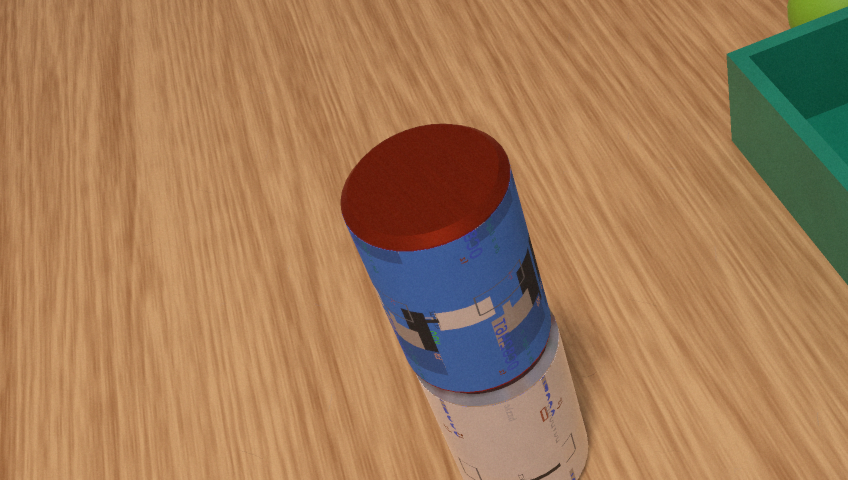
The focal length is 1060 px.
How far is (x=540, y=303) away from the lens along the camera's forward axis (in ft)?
1.594

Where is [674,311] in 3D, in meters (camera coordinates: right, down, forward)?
(0.151, 0.043, 0.636)

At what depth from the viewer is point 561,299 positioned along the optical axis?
664mm

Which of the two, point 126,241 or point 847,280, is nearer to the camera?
point 847,280

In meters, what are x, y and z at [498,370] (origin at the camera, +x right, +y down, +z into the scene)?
(0.034, 0.060, 0.483)

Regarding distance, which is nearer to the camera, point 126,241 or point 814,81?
point 814,81

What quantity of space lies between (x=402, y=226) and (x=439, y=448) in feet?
0.743

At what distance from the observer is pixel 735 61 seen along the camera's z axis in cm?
65.9

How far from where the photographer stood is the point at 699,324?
2.050ft

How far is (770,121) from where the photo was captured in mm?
637

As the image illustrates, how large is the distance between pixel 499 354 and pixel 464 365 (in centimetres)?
1.7

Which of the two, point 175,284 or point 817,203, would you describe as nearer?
point 817,203

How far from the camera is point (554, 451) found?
1.772 ft

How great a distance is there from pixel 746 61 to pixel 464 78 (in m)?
0.249

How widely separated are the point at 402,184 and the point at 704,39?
0.435 meters

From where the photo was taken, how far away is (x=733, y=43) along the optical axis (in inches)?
30.89

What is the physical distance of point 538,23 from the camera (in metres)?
0.862
